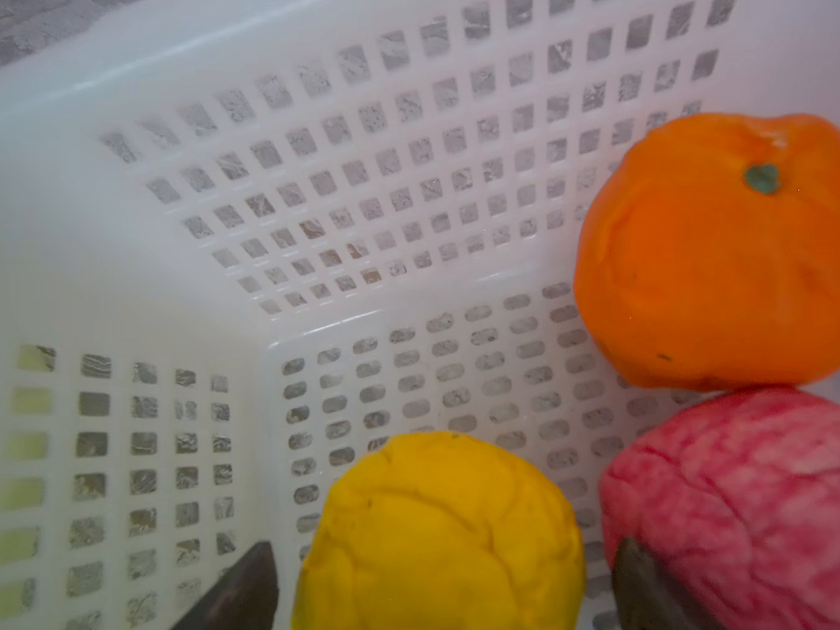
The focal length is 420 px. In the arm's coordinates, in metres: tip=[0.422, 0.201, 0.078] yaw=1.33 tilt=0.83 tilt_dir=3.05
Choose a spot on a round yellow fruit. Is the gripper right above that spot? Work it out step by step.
Round yellow fruit: at (441, 542)
Where the gripper would land: (435, 562)
Error right in the image ≈ 0.003 m
Error up in the image ≈ 0.006 m
Image right, in the arm's axes = (cos(yaw), sin(yaw)) = (cos(1.33), sin(1.33)) = (0.238, 0.971)
Image up, in the arm's axes = (-sin(yaw), cos(yaw)) = (-0.971, 0.238)
Move = error right * image right + error up * image up = 0.003 * (0.238, 0.971) + 0.006 * (-0.971, 0.238) = (-0.005, 0.004) m
New position = tip + move = (0.422, 0.201) + (-0.005, 0.004) = (0.417, 0.205) m
Distance to move = sqrt((-0.005)^2 + 0.004^2) = 0.006 m
Lined up (within 0.02 m)? 0.006 < 0.02, so yes
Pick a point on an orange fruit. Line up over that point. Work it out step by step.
Orange fruit: at (737, 251)
Where the gripper would land: (435, 562)
Error right in the image ≈ 0.071 m
Error up in the image ≈ 0.061 m
Image right, in the arm's axes = (cos(yaw), sin(yaw)) = (cos(1.33), sin(1.33)) = (0.238, 0.971)
Image up, in the arm's axes = (-sin(yaw), cos(yaw)) = (-0.971, 0.238)
Move = error right * image right + error up * image up = 0.071 * (0.238, 0.971) + 0.061 * (-0.971, 0.238) = (-0.042, 0.083) m
New position = tip + move = (0.422, 0.201) + (-0.042, 0.083) = (0.380, 0.284) m
Distance to move = sqrt((-0.042)^2 + 0.083^2) = 0.093 m
Lined up to begin with (within 0.02 m)? 0.093 >= 0.02, so no
